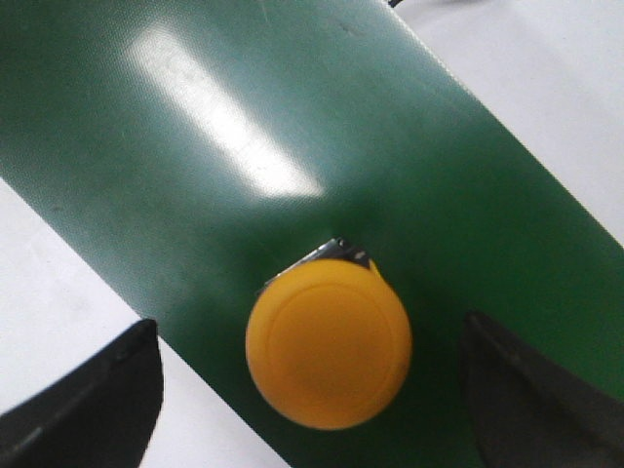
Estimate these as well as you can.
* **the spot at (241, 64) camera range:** 7.0 inches
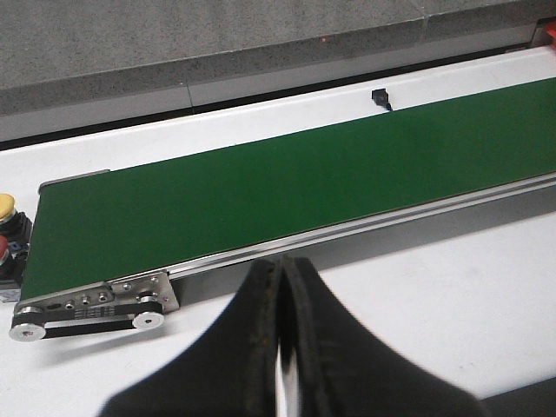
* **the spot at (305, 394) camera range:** 2.8 inches
